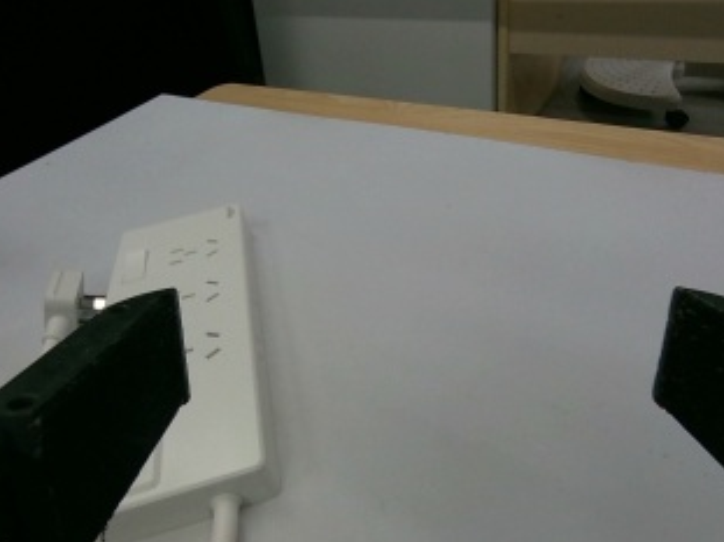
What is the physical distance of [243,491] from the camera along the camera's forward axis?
0.683 ft

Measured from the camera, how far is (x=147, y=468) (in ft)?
0.676

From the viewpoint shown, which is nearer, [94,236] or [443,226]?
[443,226]

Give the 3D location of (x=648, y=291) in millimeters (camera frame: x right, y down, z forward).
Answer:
(156, 11, 271)

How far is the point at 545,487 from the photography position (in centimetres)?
20.1

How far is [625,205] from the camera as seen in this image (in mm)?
333

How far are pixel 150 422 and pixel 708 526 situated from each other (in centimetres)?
20.1

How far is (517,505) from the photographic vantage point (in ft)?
0.646

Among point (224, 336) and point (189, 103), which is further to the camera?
point (189, 103)

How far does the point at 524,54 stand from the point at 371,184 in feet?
3.988

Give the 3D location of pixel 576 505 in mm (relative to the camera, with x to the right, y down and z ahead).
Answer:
(83, 91, 193)

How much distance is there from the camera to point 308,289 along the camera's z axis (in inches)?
12.47

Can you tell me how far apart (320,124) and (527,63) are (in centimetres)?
128.1

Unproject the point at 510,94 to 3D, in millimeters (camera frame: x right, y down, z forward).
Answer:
(447, -531, 1505)

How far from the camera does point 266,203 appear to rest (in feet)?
1.332

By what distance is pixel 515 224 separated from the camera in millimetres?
335

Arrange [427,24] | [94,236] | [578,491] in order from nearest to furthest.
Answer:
[578,491]
[94,236]
[427,24]

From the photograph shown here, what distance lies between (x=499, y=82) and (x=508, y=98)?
68 millimetres

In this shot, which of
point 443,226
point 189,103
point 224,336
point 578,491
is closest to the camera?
point 578,491

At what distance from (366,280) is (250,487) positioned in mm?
145

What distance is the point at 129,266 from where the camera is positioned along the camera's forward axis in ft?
1.060

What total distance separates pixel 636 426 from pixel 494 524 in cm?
7.6
